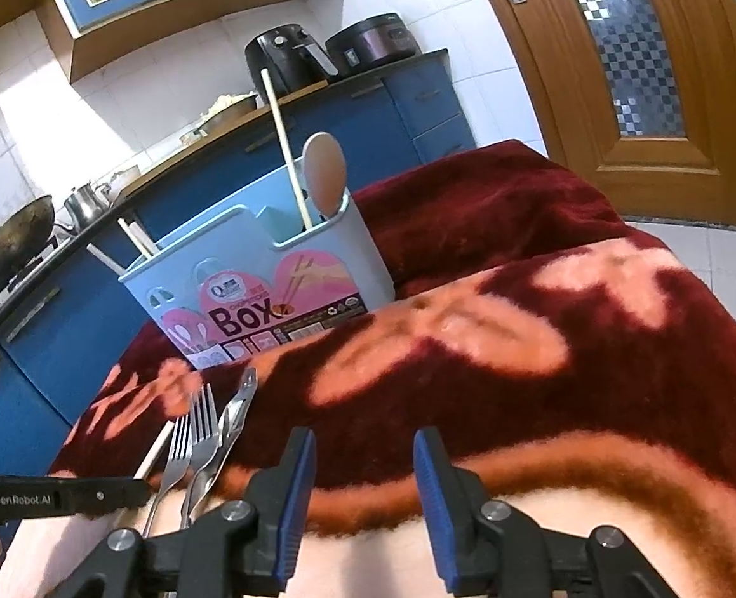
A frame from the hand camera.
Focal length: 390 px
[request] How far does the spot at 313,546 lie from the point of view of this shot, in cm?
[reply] 12.9 cm
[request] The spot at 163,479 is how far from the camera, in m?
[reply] 0.203 m
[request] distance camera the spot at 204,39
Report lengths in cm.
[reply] 115.5 cm
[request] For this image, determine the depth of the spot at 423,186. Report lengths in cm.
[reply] 43.9 cm
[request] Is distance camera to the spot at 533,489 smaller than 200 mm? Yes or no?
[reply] yes
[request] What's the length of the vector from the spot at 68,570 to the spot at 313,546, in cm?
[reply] 20.6 cm
